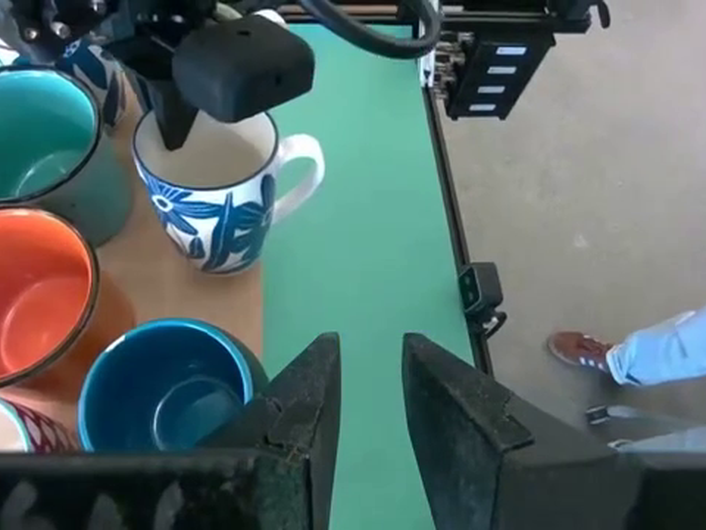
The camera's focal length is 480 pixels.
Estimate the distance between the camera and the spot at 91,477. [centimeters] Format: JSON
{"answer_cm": 3.4}

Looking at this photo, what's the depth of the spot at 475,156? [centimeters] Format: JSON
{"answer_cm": 167.3}

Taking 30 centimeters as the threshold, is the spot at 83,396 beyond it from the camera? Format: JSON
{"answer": false}

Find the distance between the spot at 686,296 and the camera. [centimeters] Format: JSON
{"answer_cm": 155.5}

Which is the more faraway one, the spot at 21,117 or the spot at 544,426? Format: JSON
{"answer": "spot at 21,117"}

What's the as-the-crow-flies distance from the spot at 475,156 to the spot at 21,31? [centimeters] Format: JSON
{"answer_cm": 161.5}

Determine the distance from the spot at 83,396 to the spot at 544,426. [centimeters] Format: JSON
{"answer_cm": 22.8}

